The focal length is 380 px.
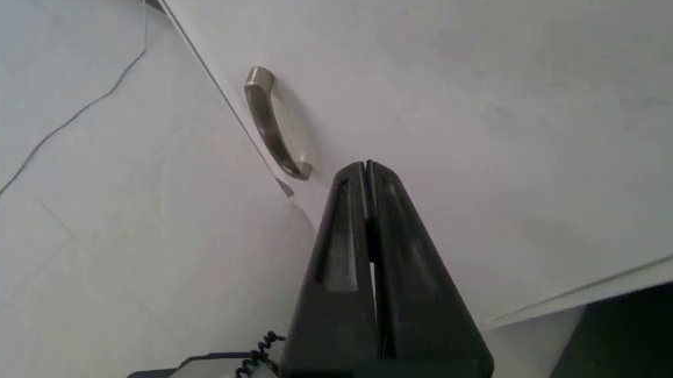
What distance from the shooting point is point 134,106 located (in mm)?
1295

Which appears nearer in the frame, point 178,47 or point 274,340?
point 274,340

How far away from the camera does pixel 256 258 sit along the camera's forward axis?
1.001 m

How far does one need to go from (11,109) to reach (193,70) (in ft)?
2.430

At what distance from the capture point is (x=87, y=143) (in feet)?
4.176

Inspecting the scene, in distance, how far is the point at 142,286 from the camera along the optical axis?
3.393 feet

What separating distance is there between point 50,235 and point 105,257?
8.99 inches

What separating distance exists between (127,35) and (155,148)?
0.541 meters

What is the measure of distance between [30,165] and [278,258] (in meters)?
0.970

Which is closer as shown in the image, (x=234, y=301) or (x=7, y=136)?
(x=234, y=301)

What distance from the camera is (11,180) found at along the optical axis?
4.188ft

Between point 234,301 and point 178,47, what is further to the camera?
point 178,47

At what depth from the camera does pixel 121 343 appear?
984 mm

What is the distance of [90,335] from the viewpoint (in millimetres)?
1009

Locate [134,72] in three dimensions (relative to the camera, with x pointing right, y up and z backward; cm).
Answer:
(-72.0, 41.4, -135.5)

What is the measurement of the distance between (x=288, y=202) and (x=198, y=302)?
35.2 centimetres

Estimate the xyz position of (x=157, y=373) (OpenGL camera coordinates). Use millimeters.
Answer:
(-428, -442, -897)

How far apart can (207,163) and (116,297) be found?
446 millimetres

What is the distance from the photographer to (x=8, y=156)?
1.322 m

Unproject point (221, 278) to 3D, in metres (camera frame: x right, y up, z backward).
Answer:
(-0.304, -0.236, -0.999)

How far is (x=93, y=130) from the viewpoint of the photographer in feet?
4.227
